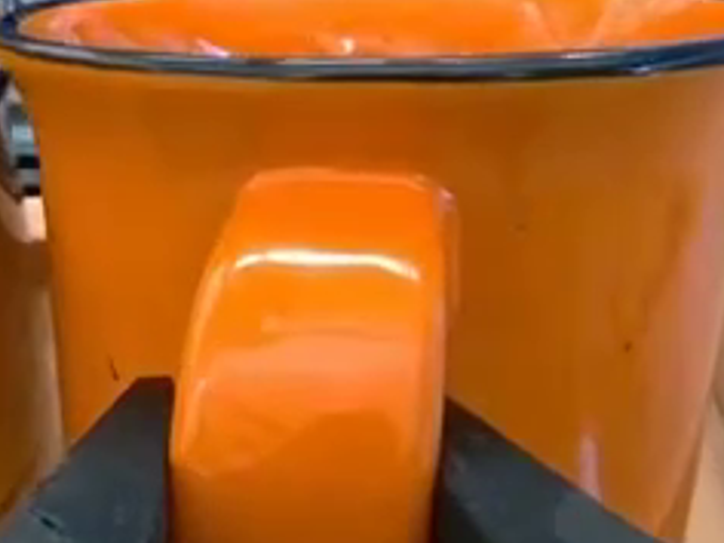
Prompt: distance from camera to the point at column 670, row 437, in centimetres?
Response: 13.9 cm

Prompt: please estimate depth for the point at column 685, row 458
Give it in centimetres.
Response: 14.5 cm

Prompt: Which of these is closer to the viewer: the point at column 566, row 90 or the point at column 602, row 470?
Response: the point at column 566, row 90

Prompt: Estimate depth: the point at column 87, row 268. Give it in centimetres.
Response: 12.1 cm

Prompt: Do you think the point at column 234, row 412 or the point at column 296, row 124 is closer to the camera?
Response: the point at column 234, row 412

